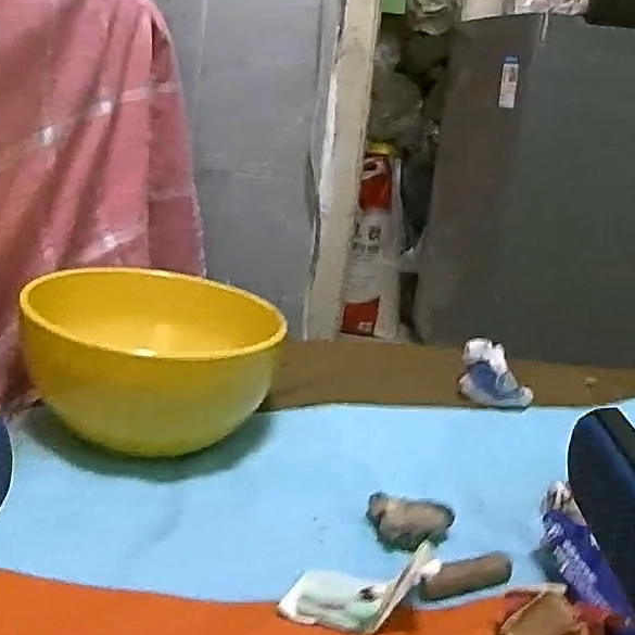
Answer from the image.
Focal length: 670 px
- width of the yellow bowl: 11.7 cm
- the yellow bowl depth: 26.8 cm
